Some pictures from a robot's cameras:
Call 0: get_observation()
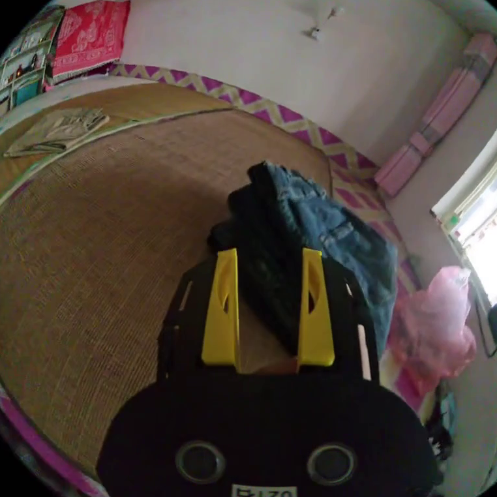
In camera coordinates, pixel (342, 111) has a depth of 156 cm.
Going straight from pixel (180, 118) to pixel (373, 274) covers 129 cm.
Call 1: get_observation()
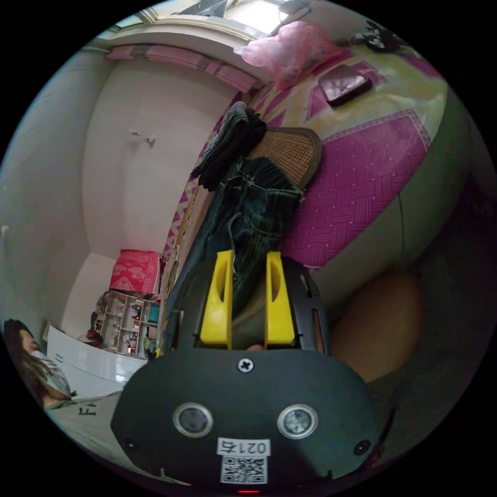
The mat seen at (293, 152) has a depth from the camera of 29 cm.
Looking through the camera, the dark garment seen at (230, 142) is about 56 cm away.
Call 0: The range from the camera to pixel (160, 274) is 36 cm.
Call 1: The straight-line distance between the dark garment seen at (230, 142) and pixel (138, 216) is 338 cm.
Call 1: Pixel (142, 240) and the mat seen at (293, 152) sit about 417 cm from each other.
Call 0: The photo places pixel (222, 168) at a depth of 72 cm.
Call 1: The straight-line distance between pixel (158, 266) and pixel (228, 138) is 388 cm.
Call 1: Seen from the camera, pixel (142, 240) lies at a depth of 332 cm.
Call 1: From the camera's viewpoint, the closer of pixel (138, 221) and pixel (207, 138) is pixel (207, 138).
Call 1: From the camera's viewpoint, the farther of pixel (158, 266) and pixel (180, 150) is pixel (158, 266).
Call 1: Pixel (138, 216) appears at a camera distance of 285 cm.
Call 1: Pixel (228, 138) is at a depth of 54 cm.
